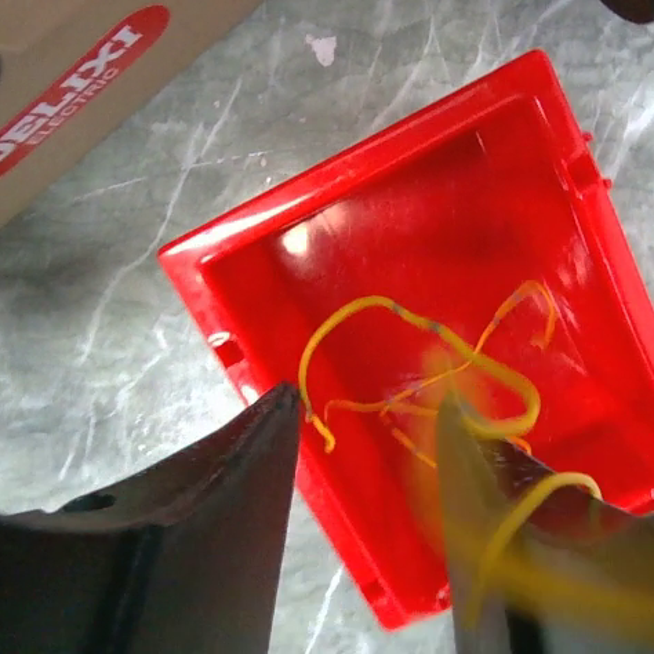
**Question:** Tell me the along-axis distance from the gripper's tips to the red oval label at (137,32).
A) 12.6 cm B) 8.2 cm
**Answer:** B)

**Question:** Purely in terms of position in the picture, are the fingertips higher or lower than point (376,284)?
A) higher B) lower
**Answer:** B)

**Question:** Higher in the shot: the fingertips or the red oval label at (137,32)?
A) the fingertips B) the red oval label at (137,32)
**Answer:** B)

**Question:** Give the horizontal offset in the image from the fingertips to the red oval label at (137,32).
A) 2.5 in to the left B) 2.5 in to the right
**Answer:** A)

